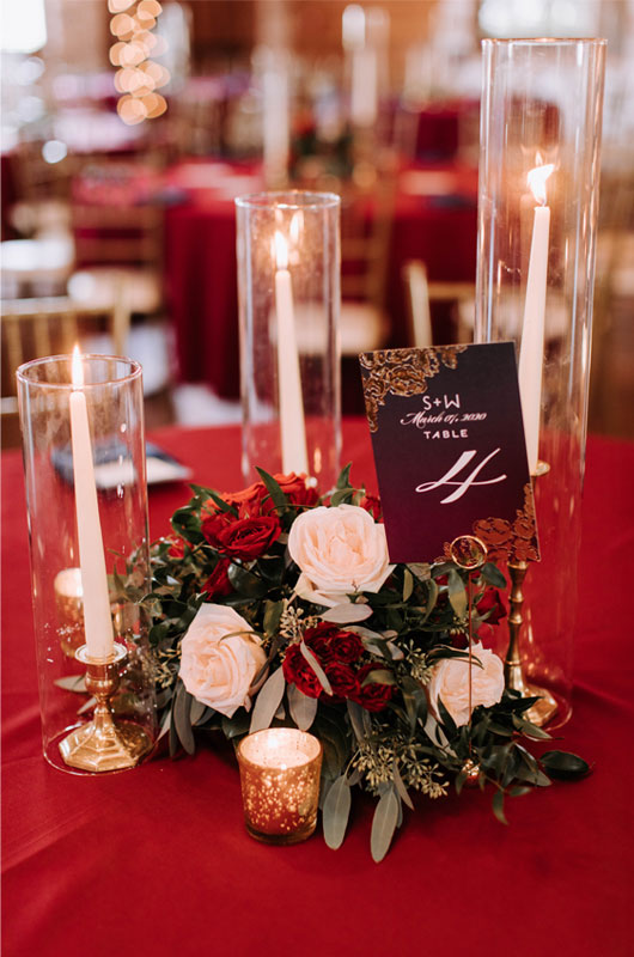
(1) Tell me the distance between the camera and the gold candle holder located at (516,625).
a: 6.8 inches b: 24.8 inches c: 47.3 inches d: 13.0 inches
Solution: c
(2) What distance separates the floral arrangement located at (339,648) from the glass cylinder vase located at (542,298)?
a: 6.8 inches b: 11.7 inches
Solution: b
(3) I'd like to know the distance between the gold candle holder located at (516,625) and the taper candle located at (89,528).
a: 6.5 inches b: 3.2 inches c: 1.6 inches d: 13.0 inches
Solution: d
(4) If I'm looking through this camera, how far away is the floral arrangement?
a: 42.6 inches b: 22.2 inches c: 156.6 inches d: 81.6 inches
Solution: a
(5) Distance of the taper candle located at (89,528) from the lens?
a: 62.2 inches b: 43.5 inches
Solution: b
